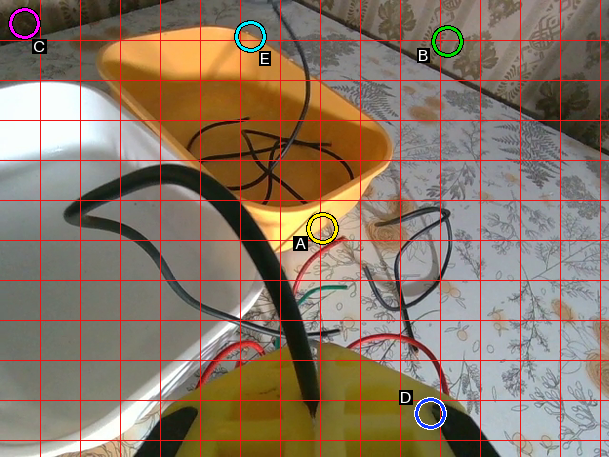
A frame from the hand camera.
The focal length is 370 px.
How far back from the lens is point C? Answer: around 41.5 cm
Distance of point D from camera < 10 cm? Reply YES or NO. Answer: YES
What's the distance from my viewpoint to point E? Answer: around 37.3 cm
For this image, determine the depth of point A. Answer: around 29.9 cm
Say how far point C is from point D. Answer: around 55.6 cm
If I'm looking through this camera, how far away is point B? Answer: around 57.8 cm
